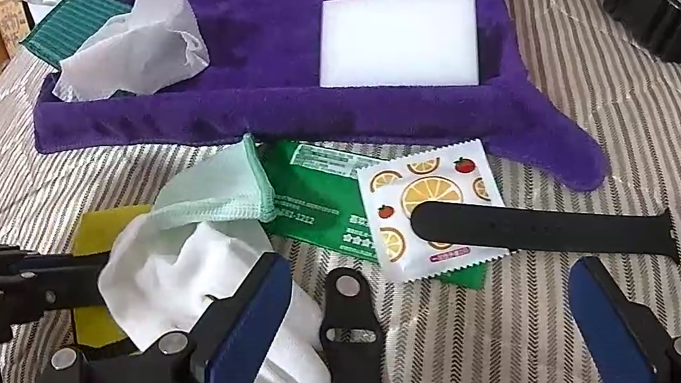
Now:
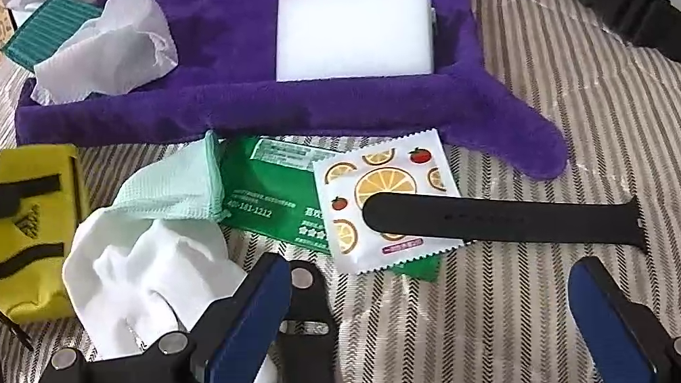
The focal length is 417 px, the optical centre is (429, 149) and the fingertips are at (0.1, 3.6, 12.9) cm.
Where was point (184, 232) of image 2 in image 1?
[234, 234]
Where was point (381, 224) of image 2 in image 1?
[428, 232]
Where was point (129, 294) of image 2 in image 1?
[178, 300]
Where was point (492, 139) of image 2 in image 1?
[533, 151]
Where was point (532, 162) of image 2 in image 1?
[572, 173]
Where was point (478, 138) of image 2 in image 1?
[520, 149]
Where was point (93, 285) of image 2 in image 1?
[133, 292]
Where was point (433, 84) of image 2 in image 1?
[477, 95]
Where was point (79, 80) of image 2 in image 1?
[106, 77]
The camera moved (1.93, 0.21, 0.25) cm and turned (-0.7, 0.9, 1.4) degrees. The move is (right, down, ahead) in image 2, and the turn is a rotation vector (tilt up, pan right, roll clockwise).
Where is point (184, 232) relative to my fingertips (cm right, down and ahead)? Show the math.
Same point in image 1: (234, 234)
Lens distortion: too large to triangulate
Depth by eye ≈ 16.1 cm
Right of the camera ≈ -11.0 cm
Down from the camera ≈ 3.7 cm
From the fingertips = (right, down, depth) - fingertips = (-11.0, 3.7, 16.1) - (0.1, 3.6, 12.9) = (-11.1, 0.1, 3.2) cm
Would closing now pinch that exact spot? no
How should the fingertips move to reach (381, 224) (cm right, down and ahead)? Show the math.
Same point in image 1: (428, 232)
Lens distortion: small
With the camera's turn undone = (428, 232) rotated by (0.7, -0.9, -1.4) degrees = (423, 227)
Parallax in x = 423 - 381 = 42 px
Pixels from centre = 423 - 429 = -6 px
Depth = (focal length × move right - pixels from centre × move ahead) / parallax = (417 × 1.93 - (-6) × 0.25) / 42 = (804.81 - (-1.5)) / 42 = 806.31 / 42 = 19.2 cm
Right of the camera = (x - centre x) × depth / focal length = (381 - 429) × 19.2 / 417 = -2.2 cm
Down from the camera = (y - centre y) × depth / focal length = (224 - 149) × 19.2 / 417 = 3.5 cm
From the fingertips = (right, down, depth) - fingertips = (-2.2, 3.5, 19.2) - (0.1, 3.6, 12.9) = (-2.3, -0.1, 6.3) cm
Would closing now pinch that exact spot? no
